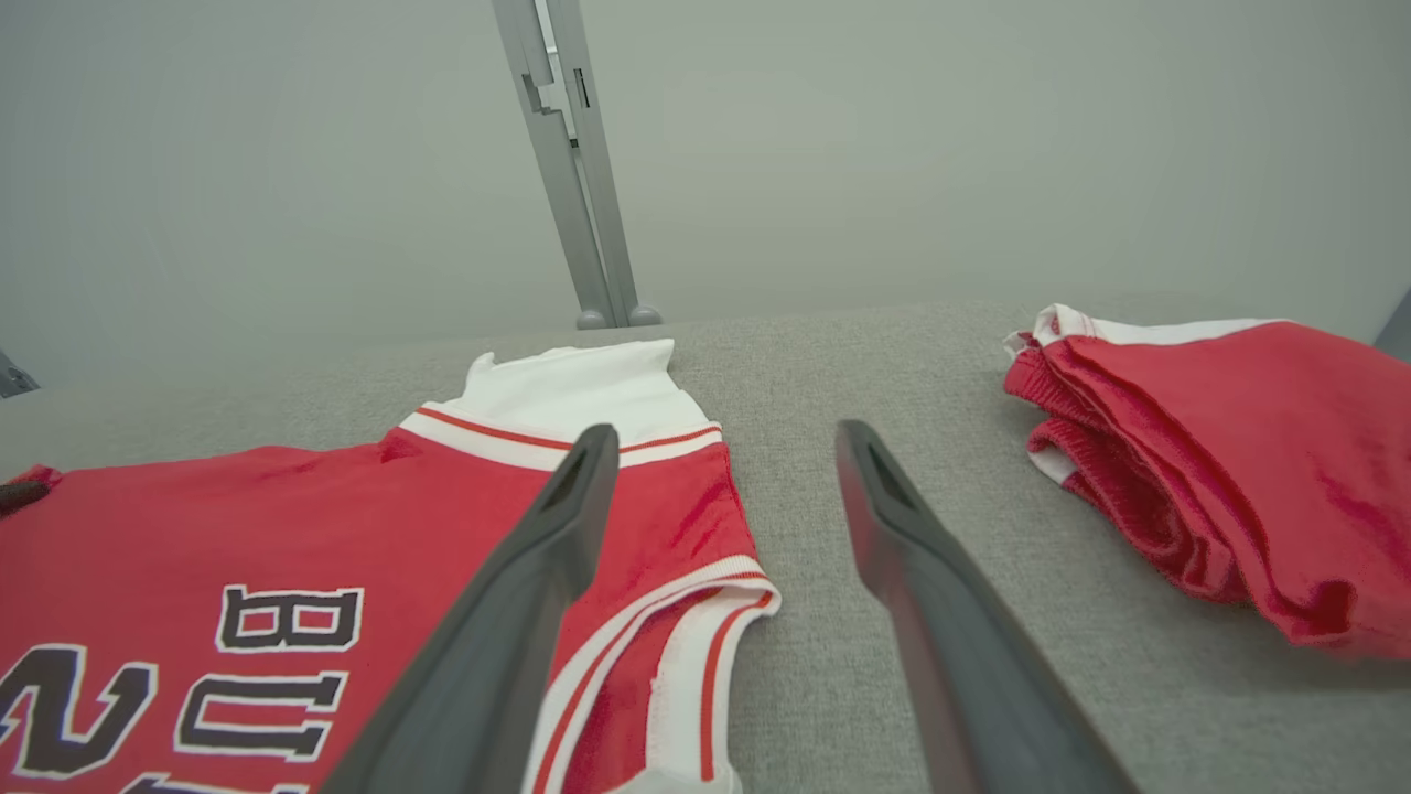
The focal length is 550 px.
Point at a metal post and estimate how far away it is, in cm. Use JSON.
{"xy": [566, 170], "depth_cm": 59.2}
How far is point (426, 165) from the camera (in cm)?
59.5
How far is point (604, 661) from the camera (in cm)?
16.4
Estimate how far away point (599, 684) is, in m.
0.16
